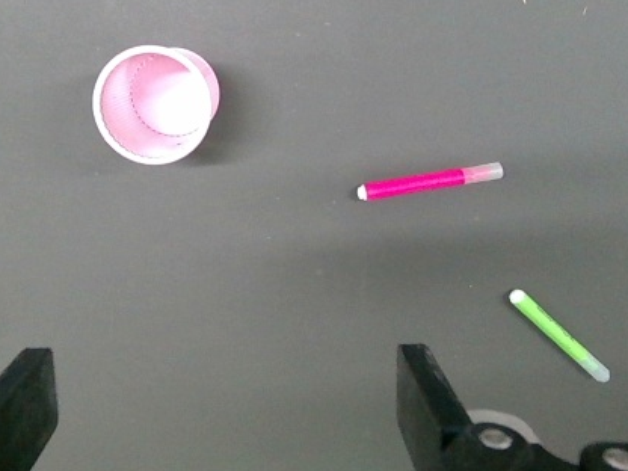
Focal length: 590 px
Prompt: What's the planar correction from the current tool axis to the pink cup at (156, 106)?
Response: 9.1 centimetres left; 8.1 centimetres up

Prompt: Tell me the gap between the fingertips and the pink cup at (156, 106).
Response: 39.9 centimetres

